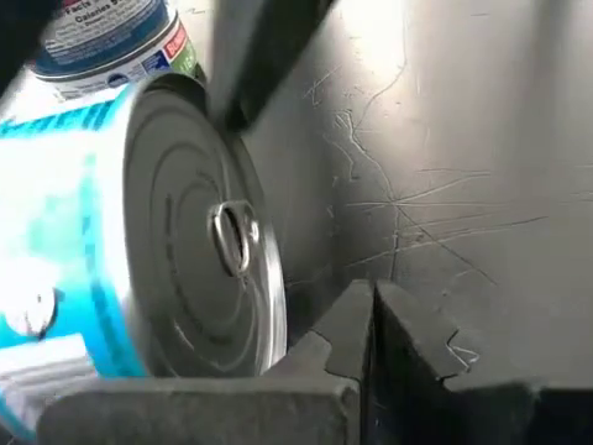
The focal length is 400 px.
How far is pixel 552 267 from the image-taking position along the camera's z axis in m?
0.118

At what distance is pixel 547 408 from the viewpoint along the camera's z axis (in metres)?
0.033

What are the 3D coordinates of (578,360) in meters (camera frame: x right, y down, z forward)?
(0.076, 0.037, 0.100)

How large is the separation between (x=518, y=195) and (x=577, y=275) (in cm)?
3.5

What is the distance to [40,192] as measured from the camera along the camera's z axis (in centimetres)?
7.8

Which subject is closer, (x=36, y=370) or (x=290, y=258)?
(x=36, y=370)

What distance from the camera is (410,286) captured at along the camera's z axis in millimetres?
127

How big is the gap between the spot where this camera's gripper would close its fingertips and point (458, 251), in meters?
0.042

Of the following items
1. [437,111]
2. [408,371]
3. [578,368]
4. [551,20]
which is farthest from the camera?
[551,20]

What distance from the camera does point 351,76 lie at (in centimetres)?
21.1

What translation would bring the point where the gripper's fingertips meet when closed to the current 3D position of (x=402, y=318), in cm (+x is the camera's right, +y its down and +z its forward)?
(0.0, -0.1, -3.0)

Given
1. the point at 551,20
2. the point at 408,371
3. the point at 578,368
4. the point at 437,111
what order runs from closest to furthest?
the point at 408,371, the point at 578,368, the point at 437,111, the point at 551,20

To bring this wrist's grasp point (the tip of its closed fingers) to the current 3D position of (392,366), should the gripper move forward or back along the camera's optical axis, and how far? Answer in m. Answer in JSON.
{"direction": "back", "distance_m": 0.027}

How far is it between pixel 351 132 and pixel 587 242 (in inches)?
4.10

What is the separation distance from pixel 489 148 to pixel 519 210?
3.4 centimetres

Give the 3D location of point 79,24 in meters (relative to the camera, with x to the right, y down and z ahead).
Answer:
(-0.099, -0.091, 0.193)

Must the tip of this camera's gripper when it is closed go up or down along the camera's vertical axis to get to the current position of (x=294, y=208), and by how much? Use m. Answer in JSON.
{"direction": "up", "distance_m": 0.026}

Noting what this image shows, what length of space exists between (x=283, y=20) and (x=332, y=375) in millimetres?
62

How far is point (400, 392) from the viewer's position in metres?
0.075

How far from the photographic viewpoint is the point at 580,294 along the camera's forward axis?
111mm

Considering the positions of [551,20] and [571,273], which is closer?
[571,273]

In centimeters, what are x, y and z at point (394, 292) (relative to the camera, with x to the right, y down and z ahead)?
(2.4, 1.7, 9.4)

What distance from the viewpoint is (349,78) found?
211 mm

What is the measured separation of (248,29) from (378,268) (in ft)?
0.293

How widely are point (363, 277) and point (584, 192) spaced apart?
0.084 m

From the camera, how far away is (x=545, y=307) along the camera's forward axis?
0.111 metres

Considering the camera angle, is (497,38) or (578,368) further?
(497,38)
